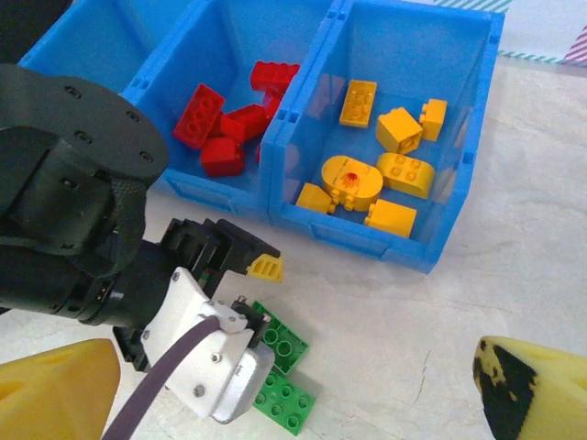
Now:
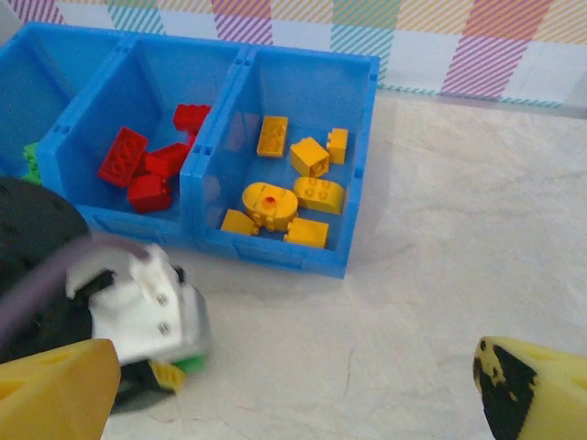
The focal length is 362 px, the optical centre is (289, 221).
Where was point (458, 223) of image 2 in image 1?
[570, 222]
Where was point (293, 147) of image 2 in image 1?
[381, 117]
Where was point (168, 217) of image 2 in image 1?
[241, 186]
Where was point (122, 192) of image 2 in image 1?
[195, 155]
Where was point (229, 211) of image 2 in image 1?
[306, 185]
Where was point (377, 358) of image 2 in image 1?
[457, 366]
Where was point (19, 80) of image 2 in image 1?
[100, 28]
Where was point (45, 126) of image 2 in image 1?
[122, 78]
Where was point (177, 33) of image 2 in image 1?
out of view
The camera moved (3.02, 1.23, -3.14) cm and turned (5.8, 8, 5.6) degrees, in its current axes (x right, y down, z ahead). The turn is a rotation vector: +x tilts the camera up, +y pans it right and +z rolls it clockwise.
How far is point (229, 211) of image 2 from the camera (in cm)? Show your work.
Match in image 1: (306, 185)
Lens distortion: small
With the camera's turn undone = (306, 185) rotated by (-5.8, -8, -5.6) degrees = (254, 223)
Shift in x = 254 - 229 = 25 px
Pixels from centre = 254 - 289 = -35 px
Depth = (focal length · move right - pixels from centre · move ahead) / shift = (362 · 3.02 - (-35) · (-3.14)) / 25 = (1093.24 - 109.9) / 25 = 983.34 / 25 = 39.3 cm
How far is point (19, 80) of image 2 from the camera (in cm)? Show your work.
Match in image 1: (100, 28)
Lens distortion: small
With the camera's turn undone = (100, 28) rotated by (-5.8, -8, -5.6) degrees = (24, 80)
Shift in x = 24 - 19 = 5 px, too small to triangulate
Estimated depth ≈ 46.0 cm
